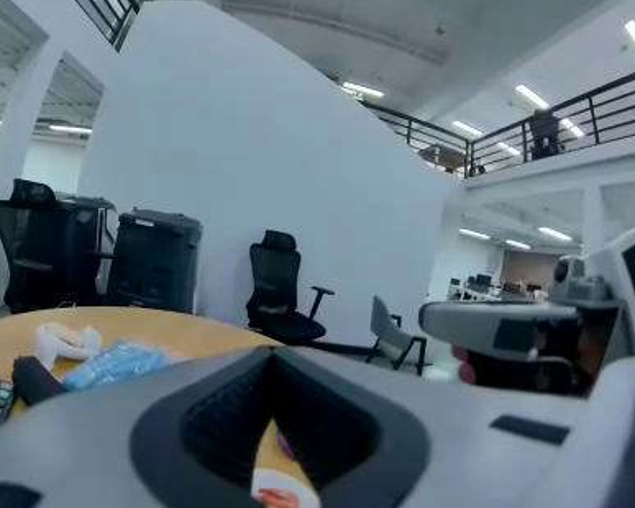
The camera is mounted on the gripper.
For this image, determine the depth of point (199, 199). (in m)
Maybe 2.03 metres.

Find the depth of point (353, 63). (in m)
It's roughly 4.19 metres from the lens.

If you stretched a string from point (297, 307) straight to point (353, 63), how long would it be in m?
It comes to 4.82 metres.

